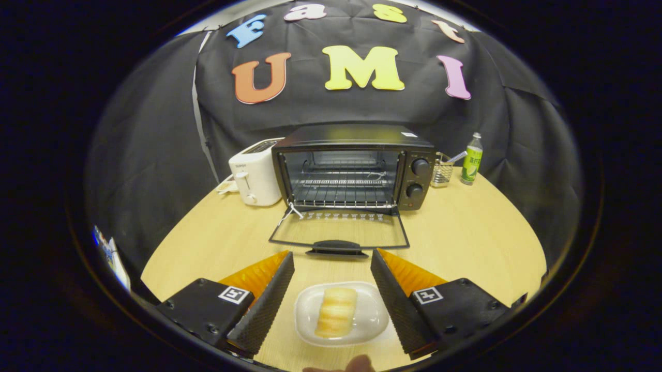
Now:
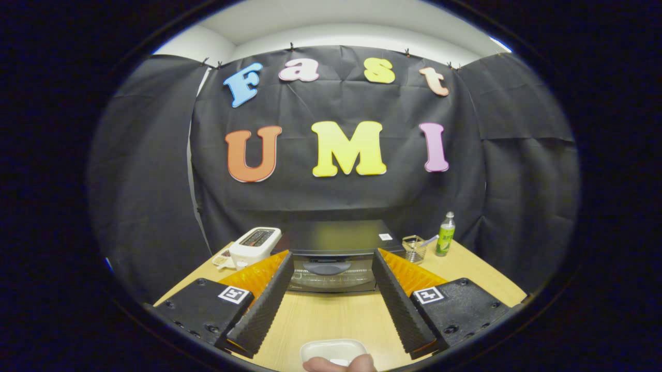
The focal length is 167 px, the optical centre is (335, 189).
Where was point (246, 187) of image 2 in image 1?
[255, 108]
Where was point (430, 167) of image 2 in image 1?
[451, 92]
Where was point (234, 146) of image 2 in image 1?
[241, 76]
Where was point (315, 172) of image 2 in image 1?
[328, 86]
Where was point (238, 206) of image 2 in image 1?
[247, 128]
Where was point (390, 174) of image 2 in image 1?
[409, 93]
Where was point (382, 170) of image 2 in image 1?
[401, 87]
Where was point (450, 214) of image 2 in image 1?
[477, 134]
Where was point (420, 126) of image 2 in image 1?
[438, 57]
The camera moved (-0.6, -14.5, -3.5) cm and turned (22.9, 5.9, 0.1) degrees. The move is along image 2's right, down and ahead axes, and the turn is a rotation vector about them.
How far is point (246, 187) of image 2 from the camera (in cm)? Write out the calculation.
In image 1: (255, 108)
Lens distortion: too large to triangulate
Depth: about 71.1 cm
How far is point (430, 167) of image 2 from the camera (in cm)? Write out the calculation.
In image 1: (451, 92)
Lens distortion: too large to triangulate
Depth: about 75.8 cm
